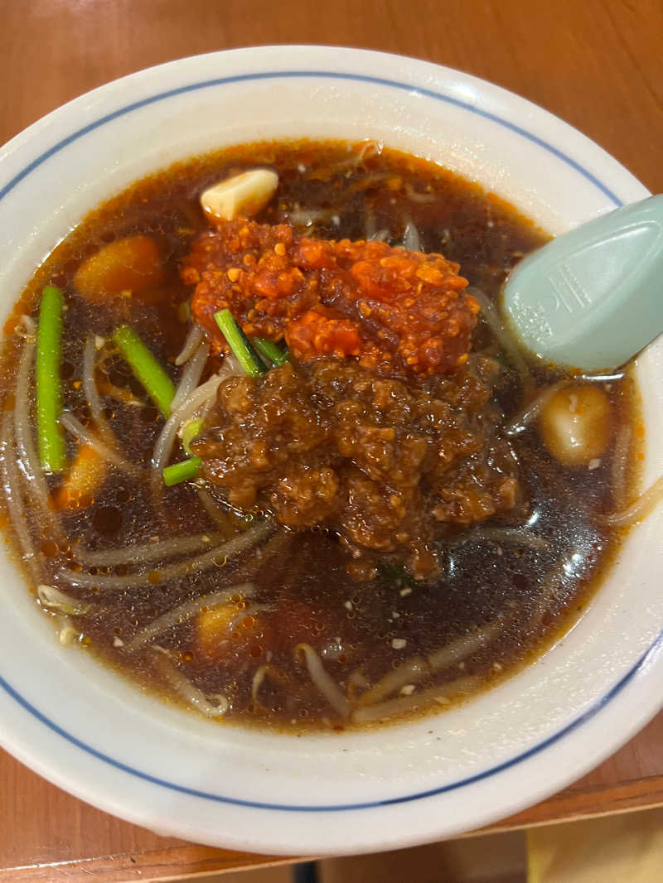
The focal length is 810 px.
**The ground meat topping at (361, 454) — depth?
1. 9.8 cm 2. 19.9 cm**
2

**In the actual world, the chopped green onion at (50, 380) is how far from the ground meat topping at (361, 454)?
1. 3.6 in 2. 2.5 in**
1

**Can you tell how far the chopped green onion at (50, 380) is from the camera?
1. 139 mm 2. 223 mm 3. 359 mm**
2

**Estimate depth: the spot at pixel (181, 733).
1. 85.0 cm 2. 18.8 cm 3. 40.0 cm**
2

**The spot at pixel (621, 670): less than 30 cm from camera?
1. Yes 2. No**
1

